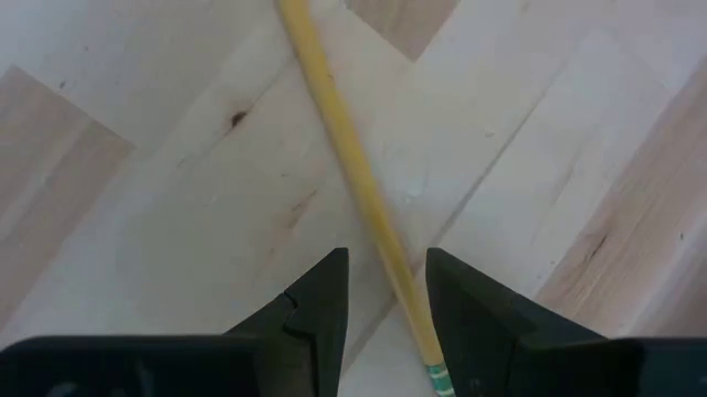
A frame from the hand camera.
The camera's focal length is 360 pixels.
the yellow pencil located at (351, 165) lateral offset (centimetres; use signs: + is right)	-1.1
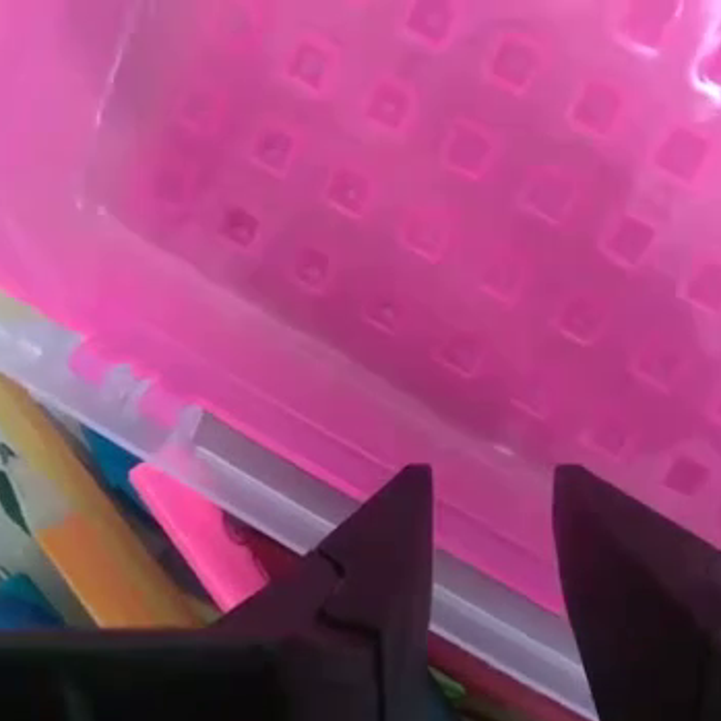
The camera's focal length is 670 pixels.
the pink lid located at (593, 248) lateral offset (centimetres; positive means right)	+2.0
